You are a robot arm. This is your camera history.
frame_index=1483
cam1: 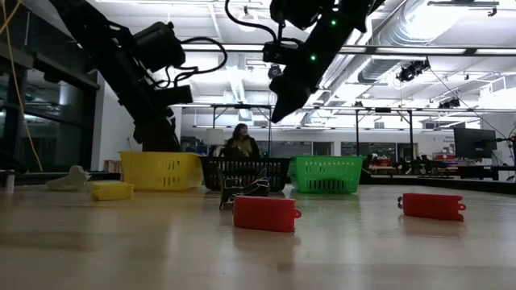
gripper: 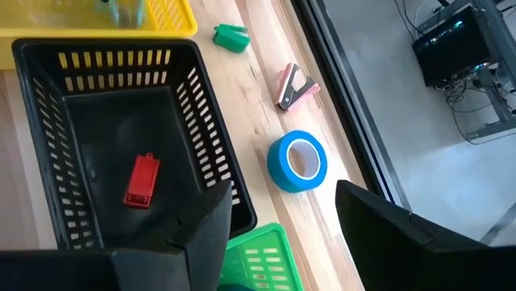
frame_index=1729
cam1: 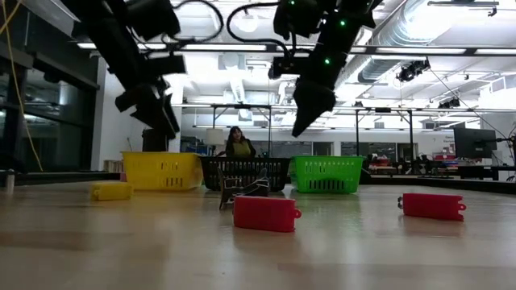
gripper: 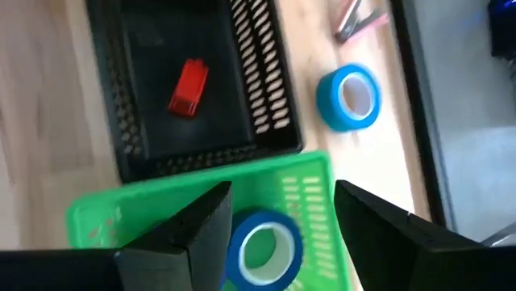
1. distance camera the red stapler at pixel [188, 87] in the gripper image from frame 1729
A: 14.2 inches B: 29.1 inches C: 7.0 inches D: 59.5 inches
C
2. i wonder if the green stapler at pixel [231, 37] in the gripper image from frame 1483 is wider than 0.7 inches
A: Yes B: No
A
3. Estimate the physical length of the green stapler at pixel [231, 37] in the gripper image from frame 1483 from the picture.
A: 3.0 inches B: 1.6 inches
B
